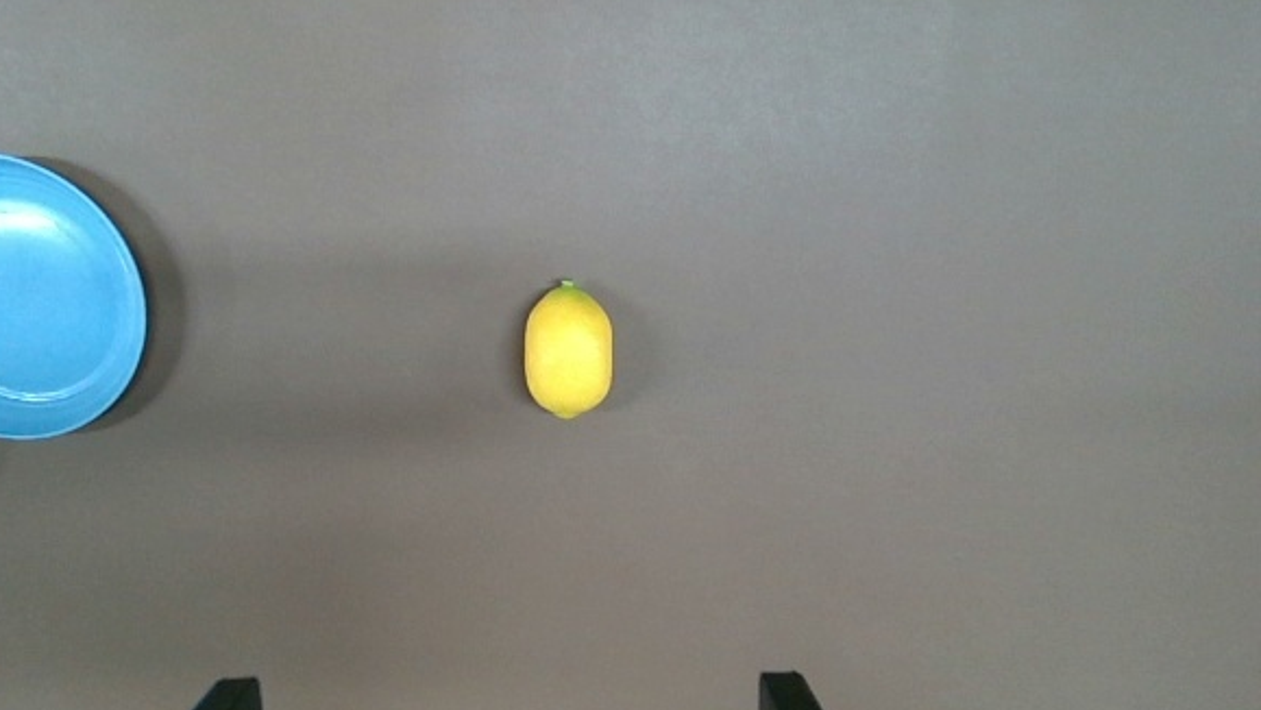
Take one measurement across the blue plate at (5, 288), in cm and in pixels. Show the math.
Real size ≈ 19.5 cm
Edge pixels: (6, 157), (6, 436)
Apparent size = 436 - 157 = 279 px
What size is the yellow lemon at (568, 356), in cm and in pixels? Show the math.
Real size ≈ 9.1 cm
Edge pixels: (568, 282), (568, 417)
Apparent size = 417 - 282 = 135 px
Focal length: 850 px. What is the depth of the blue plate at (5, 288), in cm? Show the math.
Distance from the camera = focal length * real size / apparent size = 850 * 19.5 / 279 = 59.4 cm
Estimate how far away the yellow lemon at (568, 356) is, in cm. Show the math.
Distance from the camera = focal length * real size / apparent size = 850 * 9.1 / 135 = 57.3 cm
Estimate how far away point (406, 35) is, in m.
0.558
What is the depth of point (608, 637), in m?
0.667
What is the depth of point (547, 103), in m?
0.568
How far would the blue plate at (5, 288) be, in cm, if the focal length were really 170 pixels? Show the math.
Distance from the camera = focal length * real size / apparent size = 170 * 19.5 / 279 = 11.9 cm
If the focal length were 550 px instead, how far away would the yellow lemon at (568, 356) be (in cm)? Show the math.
Distance from the camera = focal length * real size / apparent size = 550 * 9.1 / 135 = 37.1 cm
